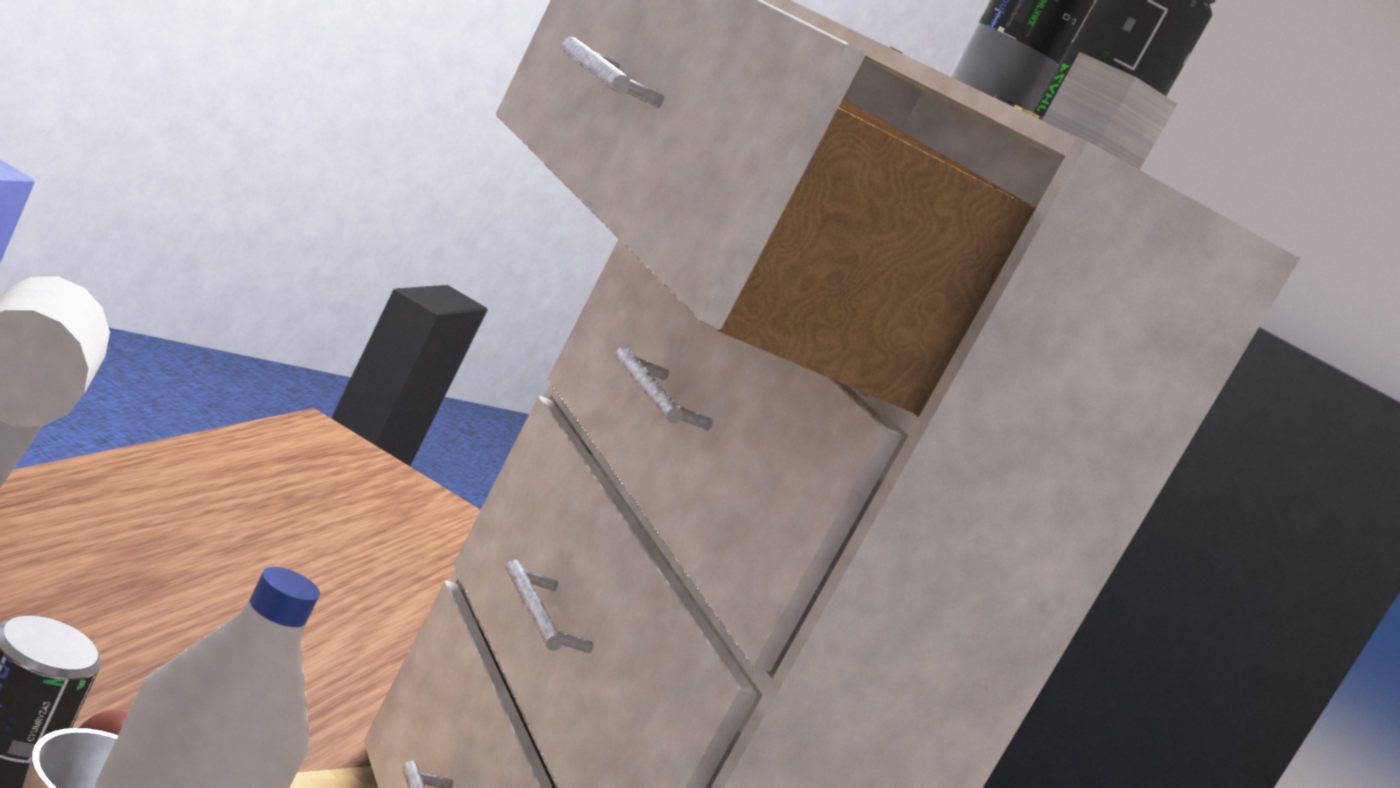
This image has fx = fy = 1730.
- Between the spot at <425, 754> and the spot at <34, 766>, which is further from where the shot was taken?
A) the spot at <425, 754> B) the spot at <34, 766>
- A) the spot at <425, 754>
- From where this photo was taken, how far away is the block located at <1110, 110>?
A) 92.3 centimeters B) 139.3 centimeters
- A) 92.3 centimeters
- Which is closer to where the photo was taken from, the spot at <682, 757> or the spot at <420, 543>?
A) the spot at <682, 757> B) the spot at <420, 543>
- A) the spot at <682, 757>
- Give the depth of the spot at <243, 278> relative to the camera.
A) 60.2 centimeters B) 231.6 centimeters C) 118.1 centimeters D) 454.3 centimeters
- D) 454.3 centimeters
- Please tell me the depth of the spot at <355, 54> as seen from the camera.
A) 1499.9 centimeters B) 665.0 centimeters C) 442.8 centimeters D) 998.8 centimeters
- C) 442.8 centimeters
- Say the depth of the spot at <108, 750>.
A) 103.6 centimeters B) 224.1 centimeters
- A) 103.6 centimeters
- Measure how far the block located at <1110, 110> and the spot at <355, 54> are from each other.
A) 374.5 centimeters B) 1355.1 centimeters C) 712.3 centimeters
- A) 374.5 centimeters
